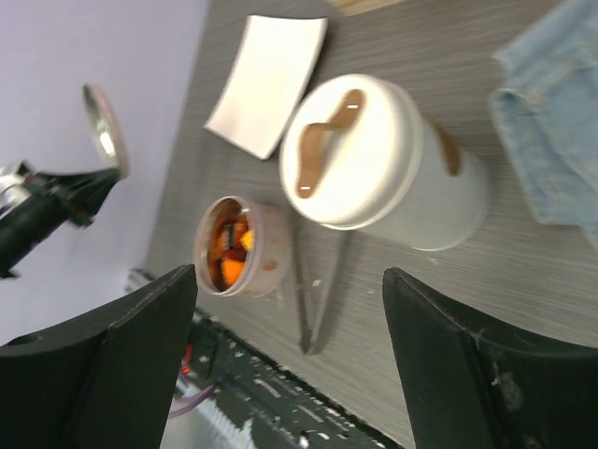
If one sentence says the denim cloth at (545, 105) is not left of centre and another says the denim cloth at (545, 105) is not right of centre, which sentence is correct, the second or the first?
The first.
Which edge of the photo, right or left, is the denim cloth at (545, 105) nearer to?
Right.
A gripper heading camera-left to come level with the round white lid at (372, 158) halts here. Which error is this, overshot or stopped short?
Overshot.
